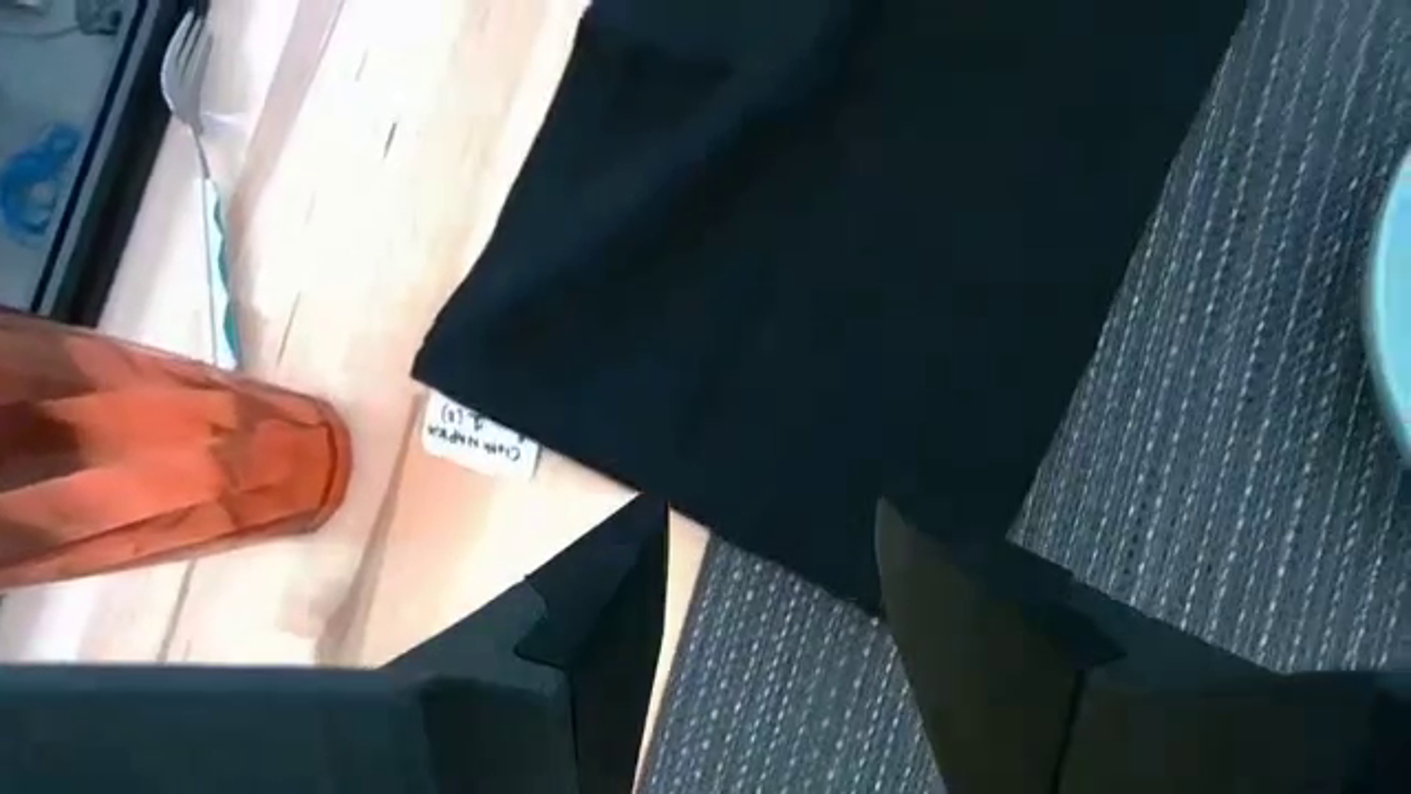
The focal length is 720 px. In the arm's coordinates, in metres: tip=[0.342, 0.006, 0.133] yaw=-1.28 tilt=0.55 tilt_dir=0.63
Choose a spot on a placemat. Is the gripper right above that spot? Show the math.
Placemat: pixel (1235, 442)
Spot straight below the gripper: (825, 527)
Offset right in the image: about 0.128 m
Offset up in the image: about 0.025 m
Image right, in the arm's axes = (cos(yaw), sin(yaw)) = (cos(-1.28), sin(-1.28)) = (0.287, -0.958)
Image up, in the arm's axes = (-sin(yaw), cos(yaw)) = (0.958, 0.287)
Move = offset right * image right + offset up * image up = 0.128 * (0.287, -0.958) + 0.025 * (0.958, 0.287) = (0.061, -0.115) m
Goal = tip + move = (0.342, 0.006) + (0.061, -0.115) = (0.403, -0.109) m
Length of the move = sqrt(0.061^2 + (-0.115)^2) = 0.130 m
Lined up (within 0.02 m)? 0.130 >= 0.02, so no
